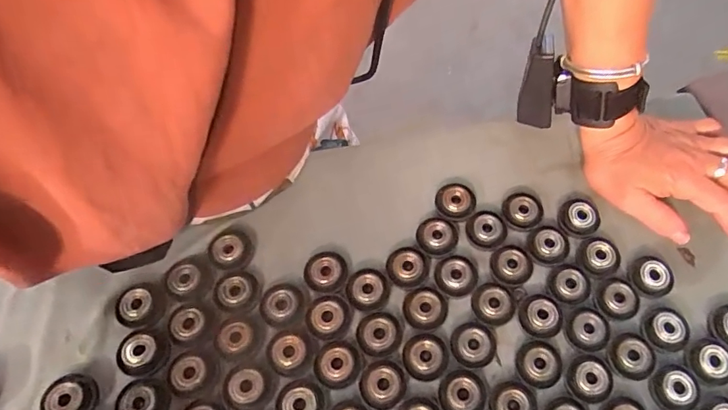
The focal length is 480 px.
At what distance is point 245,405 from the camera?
32.1 centimetres

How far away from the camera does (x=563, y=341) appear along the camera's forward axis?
0.318m

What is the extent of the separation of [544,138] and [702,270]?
6.47 inches

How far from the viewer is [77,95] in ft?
0.596

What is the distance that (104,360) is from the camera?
344 millimetres

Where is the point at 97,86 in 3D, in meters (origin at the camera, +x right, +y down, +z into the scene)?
(-0.091, -0.041, 0.183)

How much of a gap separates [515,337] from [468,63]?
1.202 metres

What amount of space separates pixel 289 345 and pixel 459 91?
3.909 ft

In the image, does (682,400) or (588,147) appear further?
(588,147)

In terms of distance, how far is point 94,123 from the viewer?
0.624 ft

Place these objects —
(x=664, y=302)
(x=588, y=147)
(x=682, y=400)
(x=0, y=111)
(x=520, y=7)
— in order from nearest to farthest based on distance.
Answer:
1. (x=0, y=111)
2. (x=682, y=400)
3. (x=664, y=302)
4. (x=588, y=147)
5. (x=520, y=7)

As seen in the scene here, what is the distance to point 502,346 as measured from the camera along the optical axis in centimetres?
32.3

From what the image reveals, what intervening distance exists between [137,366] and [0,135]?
0.213m

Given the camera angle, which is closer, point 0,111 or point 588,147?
point 0,111

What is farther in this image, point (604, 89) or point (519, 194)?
point (519, 194)

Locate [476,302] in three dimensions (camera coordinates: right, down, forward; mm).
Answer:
(83, 71, 335)

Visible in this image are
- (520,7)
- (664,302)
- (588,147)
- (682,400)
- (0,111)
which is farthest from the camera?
(520,7)

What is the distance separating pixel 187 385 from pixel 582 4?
0.360m

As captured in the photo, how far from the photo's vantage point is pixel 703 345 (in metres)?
0.300

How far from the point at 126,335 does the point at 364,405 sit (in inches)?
6.77

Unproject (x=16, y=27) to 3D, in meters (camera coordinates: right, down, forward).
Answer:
(-0.102, -0.052, 0.160)

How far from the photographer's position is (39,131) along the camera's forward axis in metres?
0.177

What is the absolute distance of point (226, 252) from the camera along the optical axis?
0.369 m
